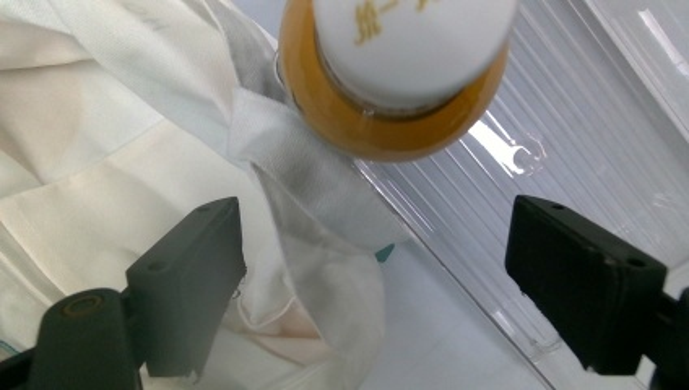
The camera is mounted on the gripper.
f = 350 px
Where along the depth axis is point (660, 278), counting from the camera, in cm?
6.4 cm
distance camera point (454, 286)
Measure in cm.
24.4 cm
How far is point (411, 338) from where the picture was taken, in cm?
25.6 cm
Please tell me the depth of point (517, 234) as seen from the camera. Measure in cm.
9.6 cm
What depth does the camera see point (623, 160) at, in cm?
21.6 cm
